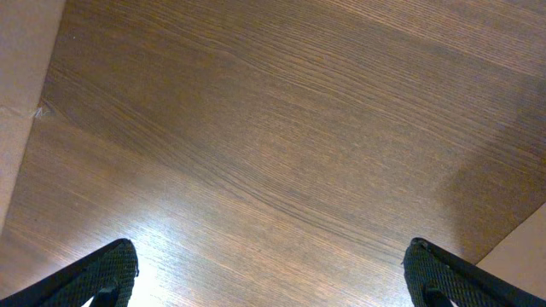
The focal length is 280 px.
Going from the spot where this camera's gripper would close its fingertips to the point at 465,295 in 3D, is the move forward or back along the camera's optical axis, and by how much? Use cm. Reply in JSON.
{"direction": "back", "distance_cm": 2.8}

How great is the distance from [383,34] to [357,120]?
110mm

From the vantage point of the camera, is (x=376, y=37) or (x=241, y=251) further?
(x=241, y=251)

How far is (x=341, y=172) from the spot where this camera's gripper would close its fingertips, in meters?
0.276

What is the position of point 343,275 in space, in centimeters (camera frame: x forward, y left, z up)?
(36.6, -9.2, -16.0)

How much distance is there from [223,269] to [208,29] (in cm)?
33.3

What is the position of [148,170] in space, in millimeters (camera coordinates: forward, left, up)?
(398, 182, -24)

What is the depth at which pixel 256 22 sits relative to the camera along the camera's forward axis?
36.1cm

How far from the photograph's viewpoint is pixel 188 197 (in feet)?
1.284

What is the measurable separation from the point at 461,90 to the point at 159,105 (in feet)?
1.279

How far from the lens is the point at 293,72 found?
1.174 feet

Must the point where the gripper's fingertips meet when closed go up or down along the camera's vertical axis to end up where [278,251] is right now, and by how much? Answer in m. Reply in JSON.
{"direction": "down", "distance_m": 0.100}

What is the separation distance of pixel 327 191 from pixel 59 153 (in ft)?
1.324

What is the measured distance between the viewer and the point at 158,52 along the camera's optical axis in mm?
383

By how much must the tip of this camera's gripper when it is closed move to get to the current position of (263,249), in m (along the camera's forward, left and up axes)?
(0.285, 0.014, -0.097)

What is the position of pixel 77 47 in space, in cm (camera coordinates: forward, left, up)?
(40.2, 28.9, 15.7)

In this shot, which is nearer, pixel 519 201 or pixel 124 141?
pixel 519 201

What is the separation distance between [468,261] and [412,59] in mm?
260

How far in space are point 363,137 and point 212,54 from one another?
0.227 metres

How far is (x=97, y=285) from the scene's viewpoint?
0.075 metres

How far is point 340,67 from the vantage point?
1.144ft

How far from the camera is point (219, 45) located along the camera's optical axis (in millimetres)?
370

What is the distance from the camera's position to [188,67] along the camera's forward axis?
378 millimetres

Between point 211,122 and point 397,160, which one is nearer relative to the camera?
point 397,160

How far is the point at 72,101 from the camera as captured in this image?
1.341ft
